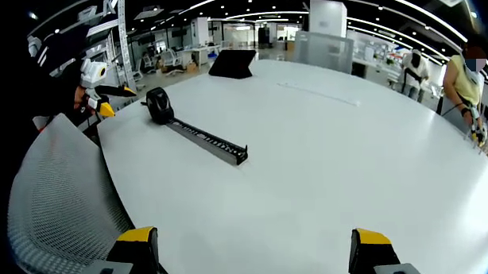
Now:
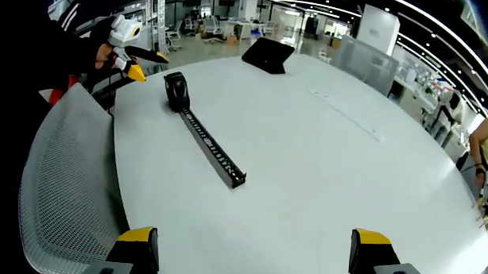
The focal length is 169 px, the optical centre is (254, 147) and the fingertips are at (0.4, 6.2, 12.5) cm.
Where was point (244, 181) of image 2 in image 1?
[247, 155]
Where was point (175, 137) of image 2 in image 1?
[165, 143]
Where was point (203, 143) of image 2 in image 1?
[197, 138]
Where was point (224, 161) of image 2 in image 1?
[222, 145]
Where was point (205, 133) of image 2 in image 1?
[196, 131]
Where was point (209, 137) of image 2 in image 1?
[201, 132]
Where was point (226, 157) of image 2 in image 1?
[223, 141]
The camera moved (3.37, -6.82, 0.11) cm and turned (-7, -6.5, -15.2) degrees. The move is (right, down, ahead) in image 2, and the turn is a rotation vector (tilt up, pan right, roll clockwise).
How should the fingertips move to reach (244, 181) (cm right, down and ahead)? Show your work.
In image 1: (247, 155)
Lens distortion: small
Without the rotation = (247, 155) rotated by (7, 6.5, 15.2) degrees = (267, 135)
Disparity in y = 135 - 181 = -46 px
Pixels from centre = 135 - 147 = -12 px
Depth = (focal length * move down - pixels from centre * move ahead) / disparity = (169 * (-6.82) - (-12) * 0.11) / (-46) = (-1152.58 - (-1.32)) / (-46) = -1151.26 / (-46) = 25.0 cm
Right of the camera = (x - centre x) * depth / focal length = (244 - 254) * 25.0 / 169 = -1.5 cm
Down from the camera = (y - centre y) * depth / focal length = (181 - 147) * 25.0 / 169 = 5.0 cm
Offset = (right, down, depth) - fingertips = (-1.5, 5.0, 25.0) - (0.4, 6.2, 12.5) = (-1.9, -1.2, 12.5) cm
Between the fingers? no
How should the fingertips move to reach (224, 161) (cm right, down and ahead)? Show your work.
In image 1: (222, 145)
Lens distortion: small
Without the rotation = (222, 145) rotated by (7, 6.5, 15.2) degrees = (245, 119)
Disparity in y = 119 - 161 = -42 px
Pixels from centre = 119 - 147 = -28 px
Depth = (focal length * move down - pixels from centre * move ahead) / disparity = (169 * (-6.82) - (-28) * 0.11) / (-42) = (-1152.58 - (-3.08)) / (-42) = -1149.5 / (-42) = 27.4 cm
Right of the camera = (x - centre x) * depth / focal length = (224 - 254) * 27.4 / 169 = -4.9 cm
Down from the camera = (y - centre y) * depth / focal length = (161 - 147) * 27.4 / 169 = 2.3 cm
Offset = (right, down, depth) - fingertips = (-4.9, 2.3, 27.4) - (0.4, 6.2, 12.5) = (-5.3, -3.9, 14.9) cm
Between the fingers? no
